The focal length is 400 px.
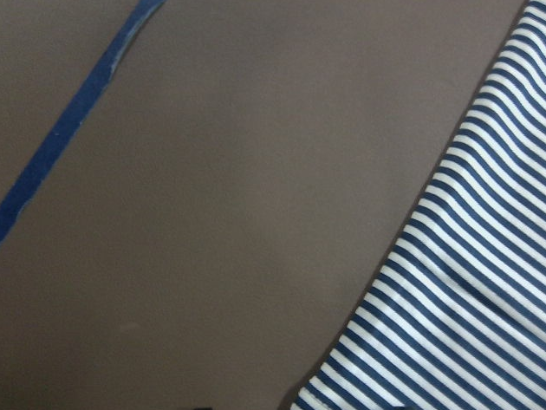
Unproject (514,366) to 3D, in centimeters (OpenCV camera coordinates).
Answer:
(9.3, 6.2, 15.4)

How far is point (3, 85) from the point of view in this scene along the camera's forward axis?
0.568 ft

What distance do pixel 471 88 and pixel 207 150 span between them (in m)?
0.12

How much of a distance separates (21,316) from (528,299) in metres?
0.20

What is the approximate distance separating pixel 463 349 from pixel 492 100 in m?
0.10

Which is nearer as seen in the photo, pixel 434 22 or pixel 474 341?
pixel 474 341

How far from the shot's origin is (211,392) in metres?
0.15

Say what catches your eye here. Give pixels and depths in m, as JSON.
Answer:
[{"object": "shirt", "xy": [464, 326], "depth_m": 0.157}]

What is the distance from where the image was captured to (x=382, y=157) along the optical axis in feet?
0.55

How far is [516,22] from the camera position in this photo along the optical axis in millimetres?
178

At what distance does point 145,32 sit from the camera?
17.6 cm

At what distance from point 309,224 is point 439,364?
0.07 metres

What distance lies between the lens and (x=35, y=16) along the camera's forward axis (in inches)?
7.03

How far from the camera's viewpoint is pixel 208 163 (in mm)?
167

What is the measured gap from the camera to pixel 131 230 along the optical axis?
6.39 inches

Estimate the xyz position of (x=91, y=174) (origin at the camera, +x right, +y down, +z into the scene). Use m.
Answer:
(-0.075, -0.013, 0.166)
